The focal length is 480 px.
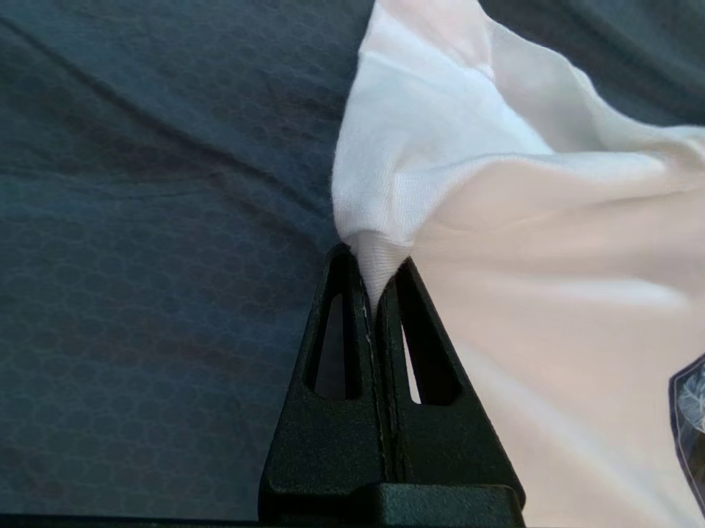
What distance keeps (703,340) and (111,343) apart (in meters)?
0.259

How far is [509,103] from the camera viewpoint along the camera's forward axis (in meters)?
0.214

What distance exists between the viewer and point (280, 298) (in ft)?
0.566

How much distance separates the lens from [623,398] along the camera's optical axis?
213 mm

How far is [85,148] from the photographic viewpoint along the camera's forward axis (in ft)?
0.500

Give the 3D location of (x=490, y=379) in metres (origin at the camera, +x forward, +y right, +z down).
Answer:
(0.183, 0.052, 0.044)

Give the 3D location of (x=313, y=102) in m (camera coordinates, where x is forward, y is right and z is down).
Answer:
(0.186, -0.015, -0.063)

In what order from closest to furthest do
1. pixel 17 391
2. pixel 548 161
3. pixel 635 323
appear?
1. pixel 17 391
2. pixel 548 161
3. pixel 635 323

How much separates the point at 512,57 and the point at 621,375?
148 millimetres

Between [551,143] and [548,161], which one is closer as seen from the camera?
[548,161]

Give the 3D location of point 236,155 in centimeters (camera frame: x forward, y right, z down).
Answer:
(17.2, -4.2, -4.0)

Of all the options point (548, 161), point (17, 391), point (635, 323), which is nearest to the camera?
point (17, 391)

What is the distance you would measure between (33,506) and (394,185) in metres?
0.142

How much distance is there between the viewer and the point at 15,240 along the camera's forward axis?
0.454 feet

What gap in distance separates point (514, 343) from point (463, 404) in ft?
0.370

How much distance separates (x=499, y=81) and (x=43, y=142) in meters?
0.181

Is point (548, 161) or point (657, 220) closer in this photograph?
point (548, 161)

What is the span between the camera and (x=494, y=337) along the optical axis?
0.615 feet

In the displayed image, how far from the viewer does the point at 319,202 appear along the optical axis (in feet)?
0.595

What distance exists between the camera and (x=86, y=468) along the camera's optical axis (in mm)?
140

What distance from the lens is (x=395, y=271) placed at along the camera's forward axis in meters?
0.117

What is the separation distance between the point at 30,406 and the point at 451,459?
12.6 cm
